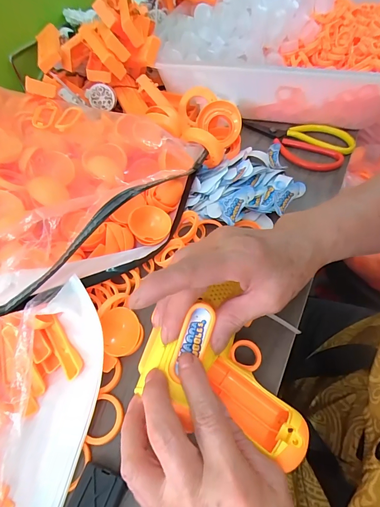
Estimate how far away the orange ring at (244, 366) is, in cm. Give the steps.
Edge pixels: (247, 339), (247, 370)
Physical size: about 2.4 cm
Size in pixels = 370 - 339 = 31 px
Focal length: about 300 px
Distance = focal length * physical size / size in pixels = 300 * 2.4 / 31 = 23.2 cm
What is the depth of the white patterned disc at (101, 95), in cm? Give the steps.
Edge pixels: (86, 95), (116, 95)
Physical size: about 4.1 cm
Size in pixels = 116 - 86 = 30 px
Distance = focal length * physical size / size in pixels = 300 * 4.1 / 30 = 41.0 cm
